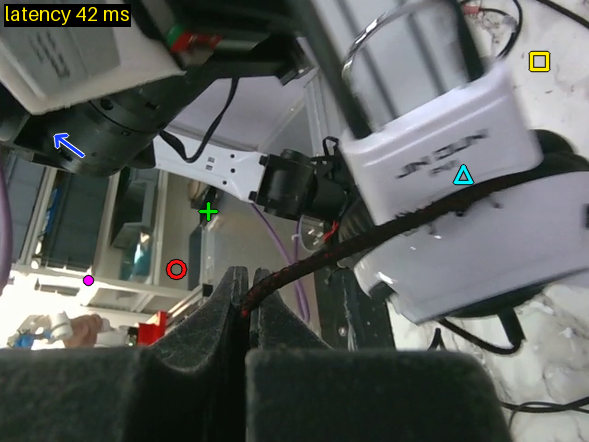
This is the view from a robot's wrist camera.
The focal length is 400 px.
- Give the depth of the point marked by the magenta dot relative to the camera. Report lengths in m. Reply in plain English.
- It's 1.904 m away.
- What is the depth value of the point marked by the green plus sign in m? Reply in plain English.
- About 1.052 m from the camera.
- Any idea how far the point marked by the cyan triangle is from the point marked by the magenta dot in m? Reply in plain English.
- About 2.110 m.
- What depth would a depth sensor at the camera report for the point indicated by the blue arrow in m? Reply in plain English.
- Roughly 0.191 m.
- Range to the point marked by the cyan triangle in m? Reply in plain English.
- Close to 0.109 m.
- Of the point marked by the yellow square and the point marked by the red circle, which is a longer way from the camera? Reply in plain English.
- That's the point marked by the red circle.
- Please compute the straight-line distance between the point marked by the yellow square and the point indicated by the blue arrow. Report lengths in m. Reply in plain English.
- Close to 0.427 m.
